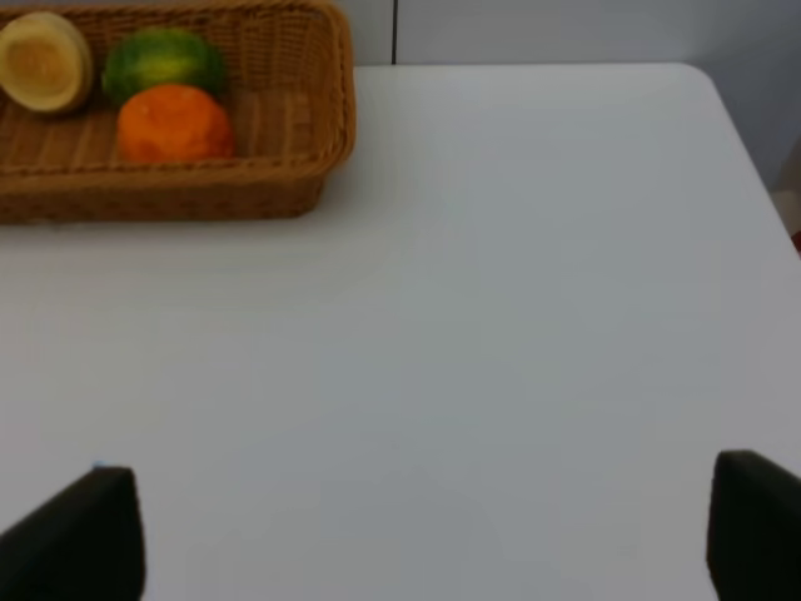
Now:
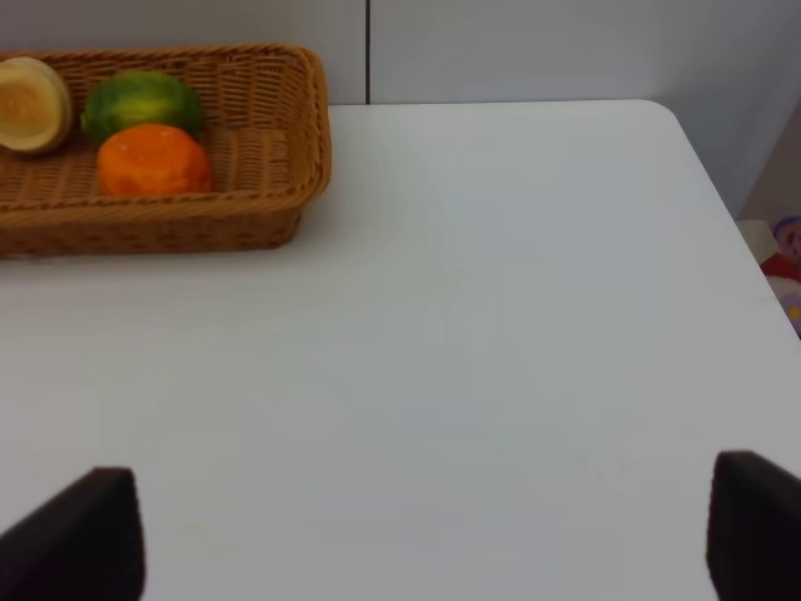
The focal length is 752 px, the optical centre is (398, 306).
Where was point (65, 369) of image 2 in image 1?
[86, 336]
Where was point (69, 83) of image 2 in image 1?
[90, 40]
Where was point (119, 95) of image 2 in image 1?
[140, 54]
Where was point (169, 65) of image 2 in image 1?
[192, 22]
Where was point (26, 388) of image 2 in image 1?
[47, 355]
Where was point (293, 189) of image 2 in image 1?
[316, 156]
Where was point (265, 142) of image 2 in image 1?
[289, 105]
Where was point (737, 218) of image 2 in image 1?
[772, 190]
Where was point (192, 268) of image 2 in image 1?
[212, 235]
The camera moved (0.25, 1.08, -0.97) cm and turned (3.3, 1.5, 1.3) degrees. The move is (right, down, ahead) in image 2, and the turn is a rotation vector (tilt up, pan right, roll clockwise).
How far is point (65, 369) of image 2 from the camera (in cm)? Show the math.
Same point in image 1: (86, 336)
Lens distortion: small
Without the rotation = (86, 336) rotated by (-3.3, -1.5, -1.3) degrees = (63, 388)
Parallax in y = 388 - 369 = 19 px
Pixels from centre = 388 - 306 = 82 px
Depth = (focal length * move down - pixels from centre * move ahead) / parallax = (752 * 1.08 - 82 * (-0.97)) / 19 = (812.16 - (-79.54)) / 19 = 891.7 / 19 = 46.9 cm
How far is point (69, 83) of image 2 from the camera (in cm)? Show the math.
Same point in image 1: (90, 40)
Lens distortion: small
Without the rotation = (90, 40) rotated by (-3.3, -1.5, -1.3) degrees = (67, 92)
Parallax in y = 92 - 83 = 9 px, too small to triangulate
Estimated depth ~ 58.5 cm
